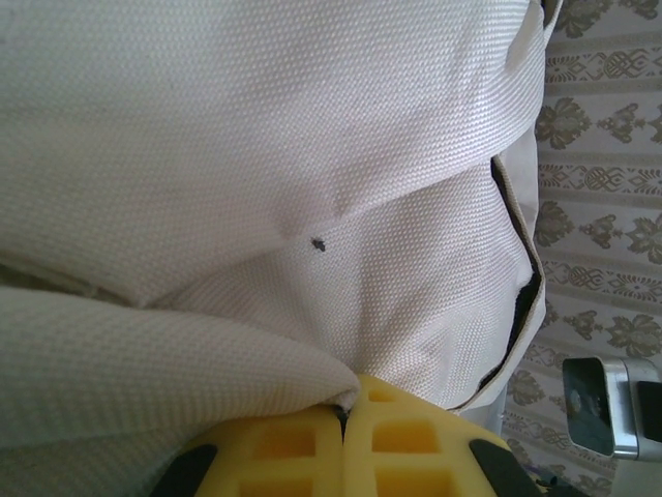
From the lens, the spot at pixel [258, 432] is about 0.068 m away.
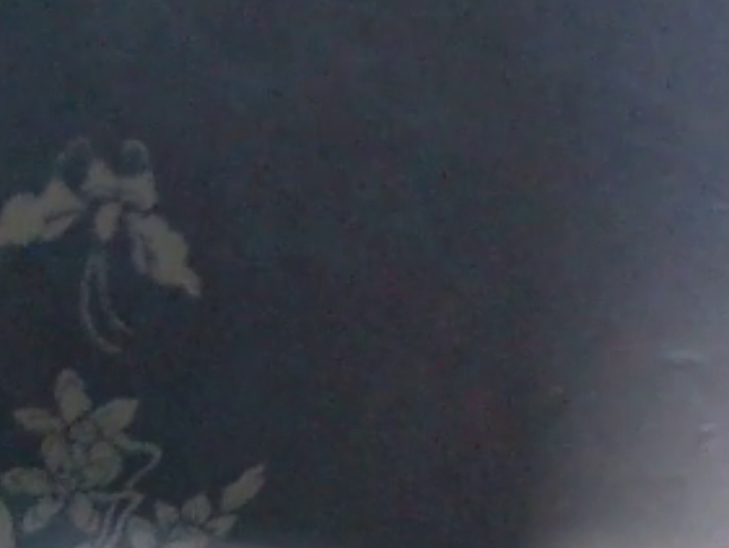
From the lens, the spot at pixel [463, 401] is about 0.099 m away.
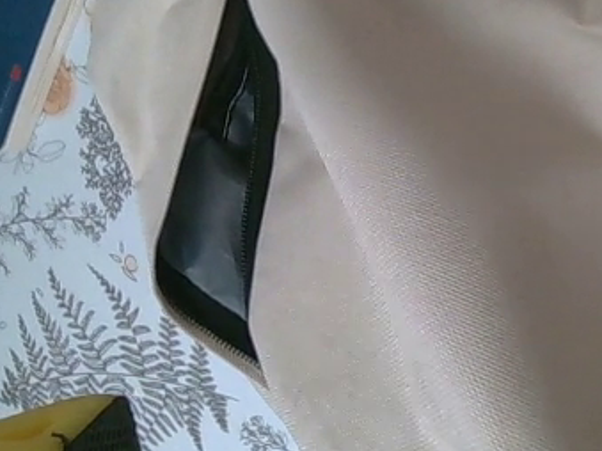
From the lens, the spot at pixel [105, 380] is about 0.340 m away.
